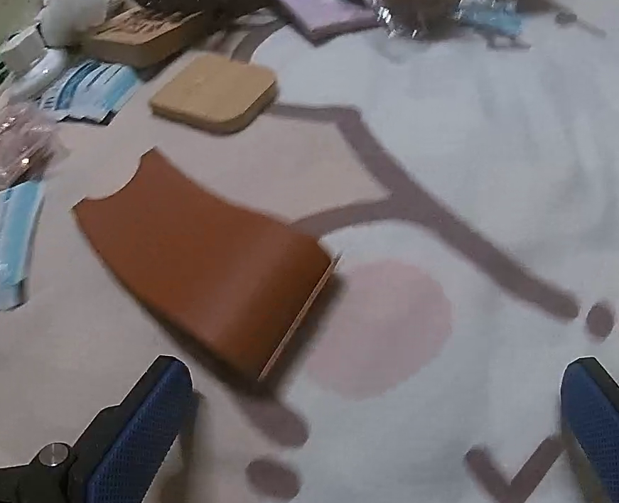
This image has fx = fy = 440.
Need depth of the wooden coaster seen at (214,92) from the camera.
Around 0.188 meters.
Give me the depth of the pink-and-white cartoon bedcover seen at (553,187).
Around 0.147 meters.
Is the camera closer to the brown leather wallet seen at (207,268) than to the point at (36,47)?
Yes.
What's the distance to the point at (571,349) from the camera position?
Around 0.115 meters.
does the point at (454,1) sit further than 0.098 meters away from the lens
Yes.
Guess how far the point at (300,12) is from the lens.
Around 0.212 meters.
